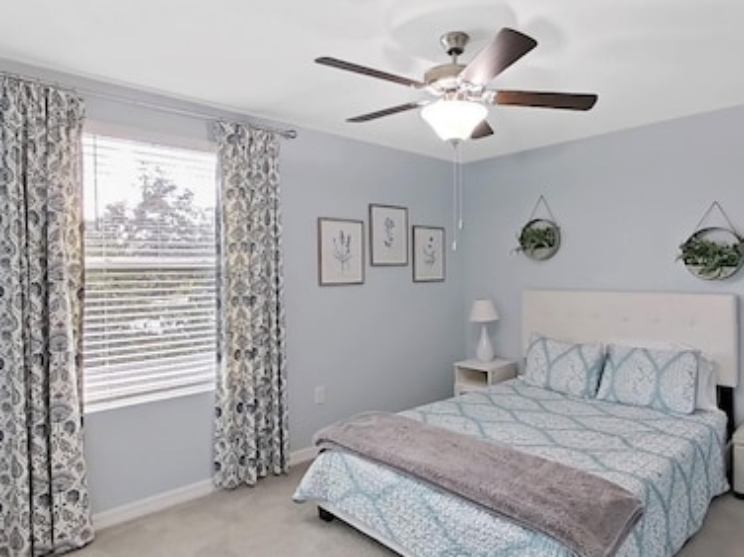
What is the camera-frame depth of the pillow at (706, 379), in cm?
345.7
